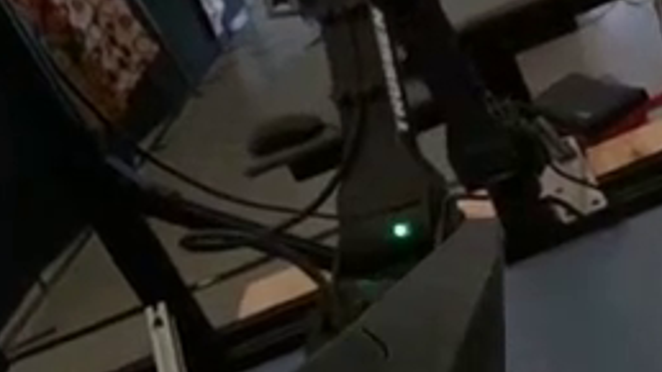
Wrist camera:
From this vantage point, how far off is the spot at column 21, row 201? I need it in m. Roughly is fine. 3.77 m
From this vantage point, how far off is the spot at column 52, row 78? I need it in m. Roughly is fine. 0.79 m
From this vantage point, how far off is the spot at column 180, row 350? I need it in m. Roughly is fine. 0.88 m
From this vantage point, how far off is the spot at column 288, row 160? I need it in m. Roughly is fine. 1.25 m
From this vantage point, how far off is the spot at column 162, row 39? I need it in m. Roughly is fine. 5.32 m
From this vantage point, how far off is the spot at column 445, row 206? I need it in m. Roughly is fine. 0.54 m
